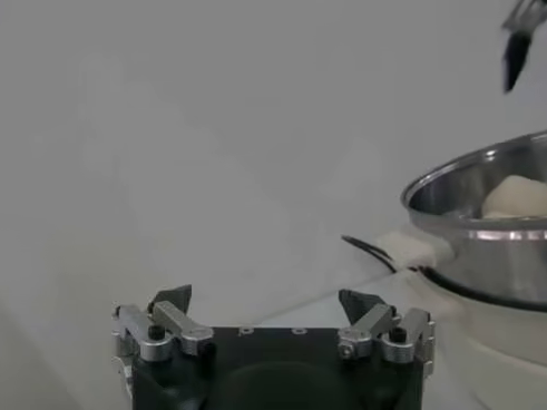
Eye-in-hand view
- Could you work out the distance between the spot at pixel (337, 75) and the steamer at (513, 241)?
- 44.6 centimeters
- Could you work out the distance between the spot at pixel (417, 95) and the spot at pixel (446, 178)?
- 27.7 centimeters
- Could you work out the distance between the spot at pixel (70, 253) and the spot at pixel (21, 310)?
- 13.7 centimeters
